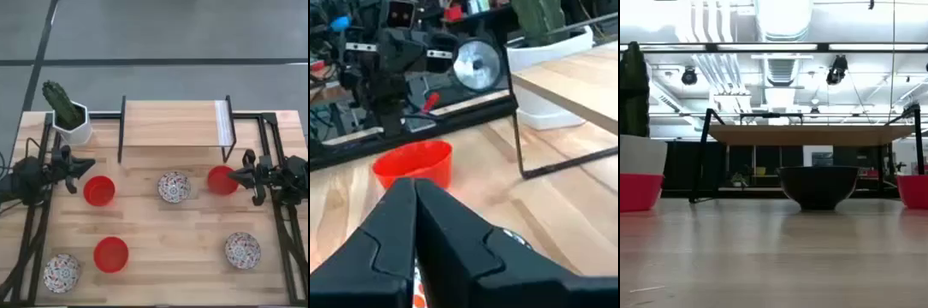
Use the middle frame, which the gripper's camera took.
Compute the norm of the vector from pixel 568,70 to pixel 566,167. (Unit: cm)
17.2 cm

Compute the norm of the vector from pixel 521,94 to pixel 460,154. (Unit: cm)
14.6 cm

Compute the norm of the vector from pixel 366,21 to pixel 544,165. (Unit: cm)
34.6 cm

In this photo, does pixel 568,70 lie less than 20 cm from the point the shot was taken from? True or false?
false

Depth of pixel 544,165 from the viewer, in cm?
56.5 cm

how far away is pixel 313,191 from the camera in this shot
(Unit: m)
0.659 m

